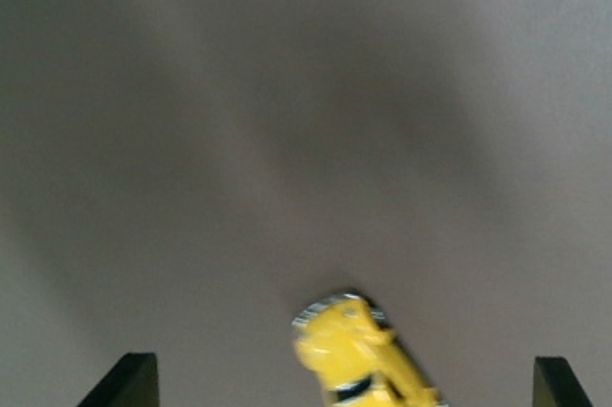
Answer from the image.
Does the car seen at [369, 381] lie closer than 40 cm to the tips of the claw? Yes
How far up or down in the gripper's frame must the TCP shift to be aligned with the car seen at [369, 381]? 8.3 cm down
